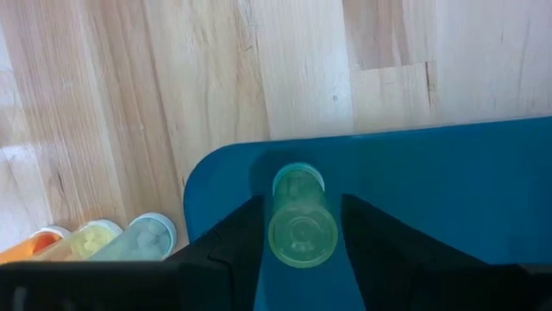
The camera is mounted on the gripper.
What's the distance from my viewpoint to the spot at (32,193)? Somewhere near 15.7 centimeters.
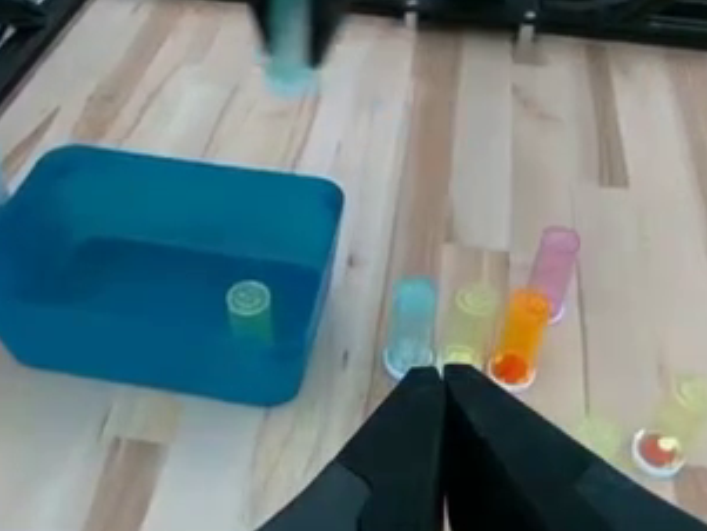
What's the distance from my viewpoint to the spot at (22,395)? Somewhere near 41.5 centimeters.
